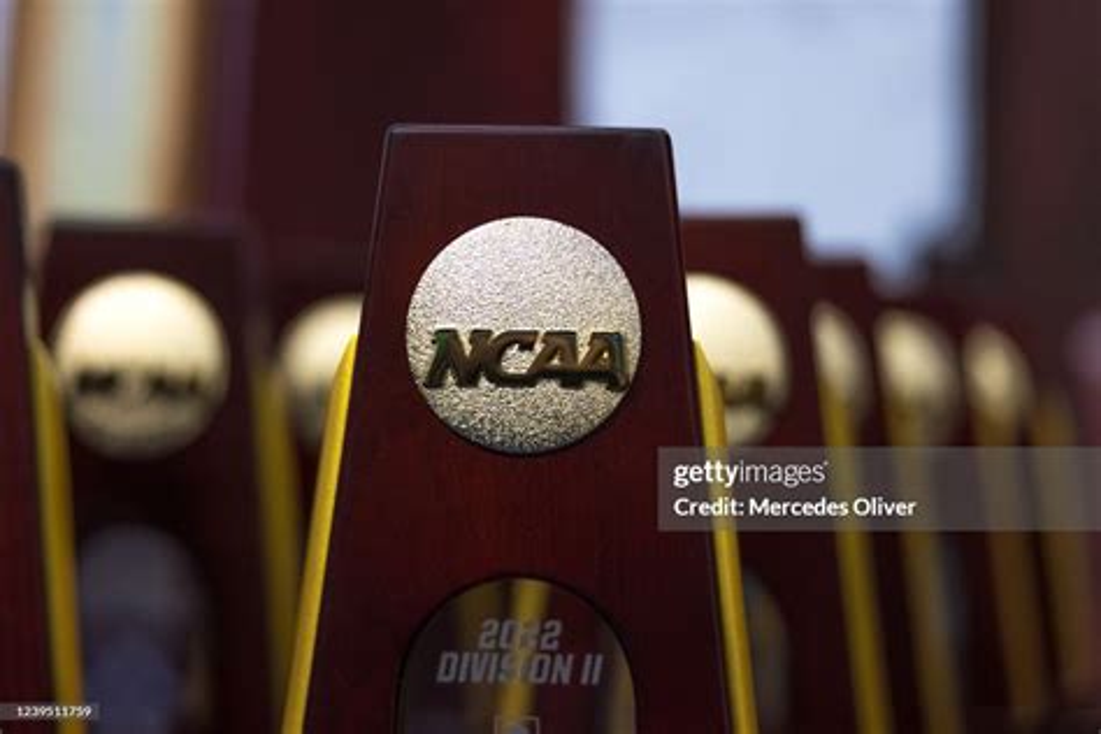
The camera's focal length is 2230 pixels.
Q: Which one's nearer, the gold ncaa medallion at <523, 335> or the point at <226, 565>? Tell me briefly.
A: Closer: the gold ncaa medallion at <523, 335>
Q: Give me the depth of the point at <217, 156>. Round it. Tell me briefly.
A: Depth: 103 centimeters.
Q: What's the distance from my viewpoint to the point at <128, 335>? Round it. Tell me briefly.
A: Maybe 86 centimeters.
